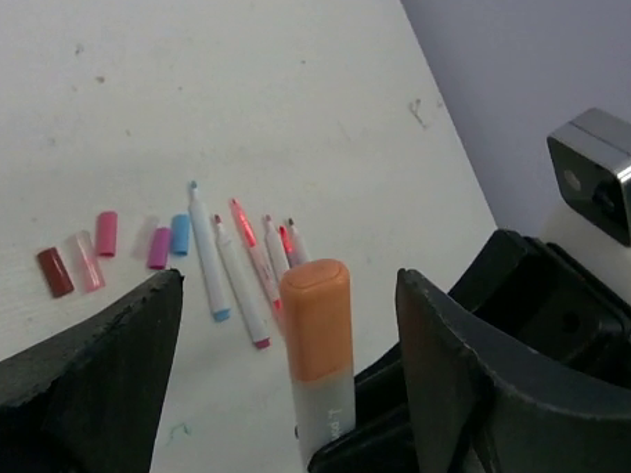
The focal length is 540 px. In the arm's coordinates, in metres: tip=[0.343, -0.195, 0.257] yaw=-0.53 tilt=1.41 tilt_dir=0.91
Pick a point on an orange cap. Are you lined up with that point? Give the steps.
Orange cap: at (314, 288)
Where the gripper would land if lowered vertically: (30, 388)
Offset right in the image ≈ 0.017 m
Offset up in the image ≈ 0.003 m
Image right, in the arm's axes = (cos(yaw), sin(yaw)) = (cos(-0.53), sin(-0.53)) = (0.863, -0.506)
Image up, in the arm's axes = (-sin(yaw), cos(yaw)) = (0.506, 0.863)
Move = offset right × image right + offset up × image up = 0.017 × (0.863, -0.506) + 0.003 × (0.506, 0.863) = (0.016, -0.006) m
New position = tip + move = (0.343, -0.195) + (0.016, -0.006) = (0.359, -0.201) m
Distance to move = √(0.016² + (-0.006)²) = 0.017 m
Lined up (within 0.02 m)? 0.017 < 0.02, so yes
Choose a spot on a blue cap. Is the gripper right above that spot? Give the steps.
Blue cap: at (180, 226)
Where the gripper would land if lowered vertically: (30, 388)
Offset right in the image ≈ 0.075 m
Offset up in the image ≈ 0.126 m
Image right, in the arm's axes = (cos(yaw), sin(yaw)) = (cos(-0.53), sin(-0.53)) = (0.863, -0.506)
Image up, in the arm's axes = (-sin(yaw), cos(yaw)) = (0.506, 0.863)
Move = offset right × image right + offset up × image up = 0.075 × (0.863, -0.506) + 0.126 × (0.506, 0.863) = (0.128, 0.071) m
New position = tip + move = (0.343, -0.195) + (0.128, 0.071) = (0.471, -0.124) m
Distance to move = √(0.128² + 0.071²) = 0.146 m
Lined up (within 0.02 m)? 0.146 ≥ 0.02, so no
